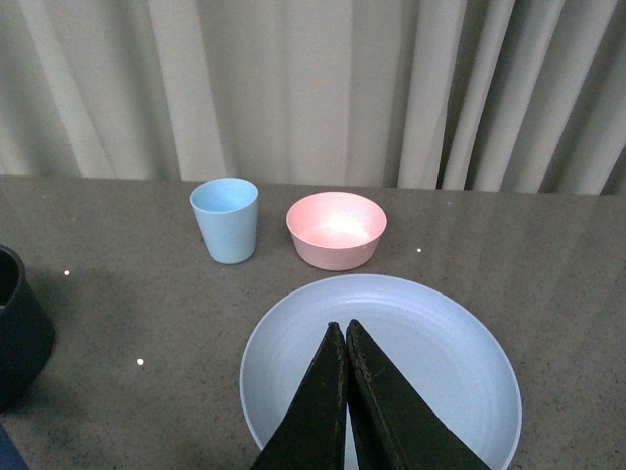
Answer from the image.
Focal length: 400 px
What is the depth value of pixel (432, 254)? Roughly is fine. 0.50 m or so.
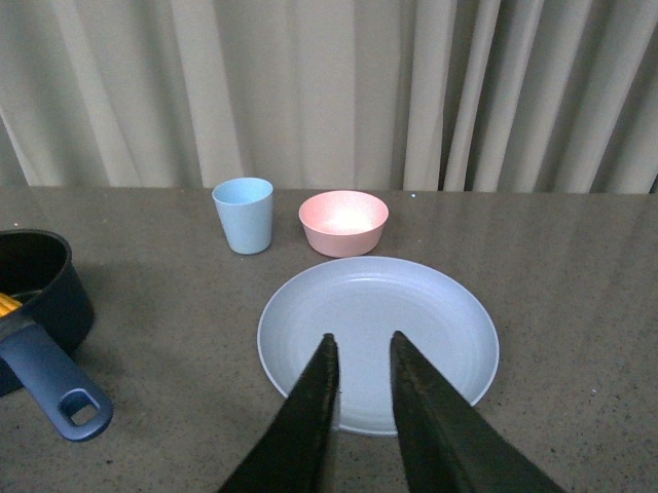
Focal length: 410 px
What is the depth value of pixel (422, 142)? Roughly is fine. 0.65 m or so.
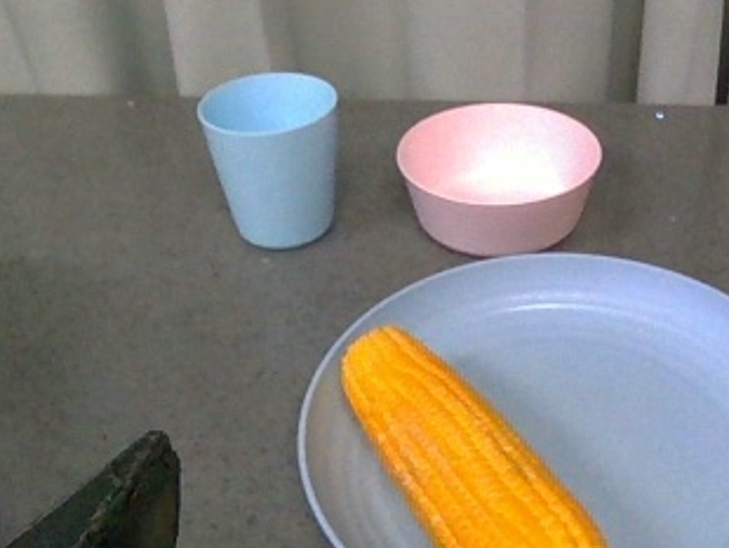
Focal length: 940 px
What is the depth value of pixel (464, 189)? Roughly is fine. 0.58 m or so.
